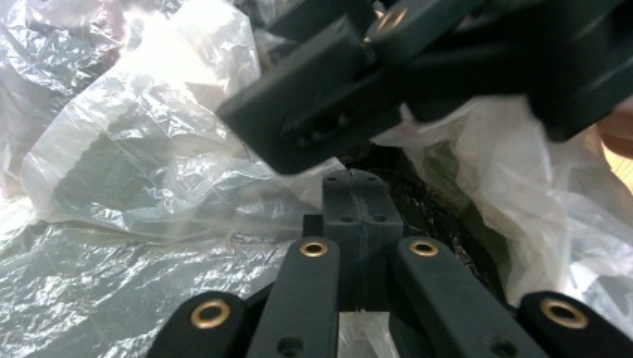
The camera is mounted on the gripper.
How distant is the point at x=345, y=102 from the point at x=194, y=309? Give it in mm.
62 mm
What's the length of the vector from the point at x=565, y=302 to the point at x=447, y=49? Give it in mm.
59 mm
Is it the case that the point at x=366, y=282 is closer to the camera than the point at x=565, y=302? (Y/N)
N
